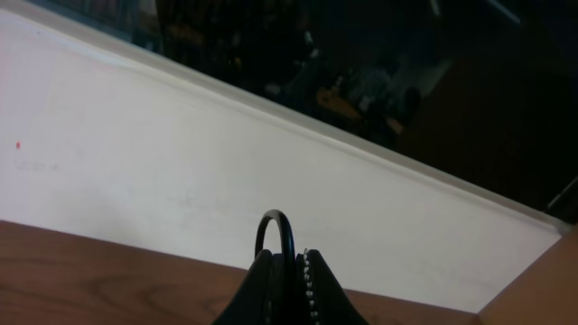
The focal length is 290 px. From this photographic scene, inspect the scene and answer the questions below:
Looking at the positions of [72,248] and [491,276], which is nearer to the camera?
[72,248]

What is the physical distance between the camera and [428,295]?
33.45 inches

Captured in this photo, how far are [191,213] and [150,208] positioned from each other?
0.250 ft

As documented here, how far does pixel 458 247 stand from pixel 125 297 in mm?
772

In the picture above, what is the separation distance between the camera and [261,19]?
56.5cm

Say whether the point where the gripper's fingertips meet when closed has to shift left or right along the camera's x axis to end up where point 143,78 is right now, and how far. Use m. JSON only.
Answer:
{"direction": "left", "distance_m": 0.223}

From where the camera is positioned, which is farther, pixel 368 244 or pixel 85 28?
pixel 368 244

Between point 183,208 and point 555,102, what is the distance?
3.011ft

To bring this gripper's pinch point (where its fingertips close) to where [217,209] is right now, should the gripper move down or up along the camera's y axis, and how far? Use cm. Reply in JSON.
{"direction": "down", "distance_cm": 5.9}

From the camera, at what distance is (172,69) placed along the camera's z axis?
1.505 feet

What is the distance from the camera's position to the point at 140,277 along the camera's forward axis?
0.55 metres

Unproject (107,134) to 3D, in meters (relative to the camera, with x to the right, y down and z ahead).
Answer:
(-0.299, -0.047, 0.472)

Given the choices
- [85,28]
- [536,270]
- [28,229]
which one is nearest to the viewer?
[85,28]

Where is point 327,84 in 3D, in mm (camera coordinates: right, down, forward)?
(79, -170, 637)

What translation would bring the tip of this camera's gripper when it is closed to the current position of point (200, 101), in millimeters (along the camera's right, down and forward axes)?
(-146, -133, 378)

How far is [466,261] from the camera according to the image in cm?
80.1

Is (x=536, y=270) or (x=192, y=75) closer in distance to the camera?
(x=192, y=75)

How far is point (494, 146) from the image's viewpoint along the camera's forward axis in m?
0.75

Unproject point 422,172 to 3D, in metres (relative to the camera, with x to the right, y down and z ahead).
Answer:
(0.283, 0.022, 0.632)

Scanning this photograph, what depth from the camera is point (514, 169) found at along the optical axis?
0.79 meters

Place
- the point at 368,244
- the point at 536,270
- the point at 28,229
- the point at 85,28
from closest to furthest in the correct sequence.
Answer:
the point at 85,28 < the point at 28,229 < the point at 368,244 < the point at 536,270

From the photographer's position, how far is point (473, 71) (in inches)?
26.04

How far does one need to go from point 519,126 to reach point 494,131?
0.07 meters

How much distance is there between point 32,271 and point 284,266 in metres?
0.59

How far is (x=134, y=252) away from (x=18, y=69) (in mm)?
363

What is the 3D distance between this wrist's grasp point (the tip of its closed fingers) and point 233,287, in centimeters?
58.7

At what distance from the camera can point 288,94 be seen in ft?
2.08
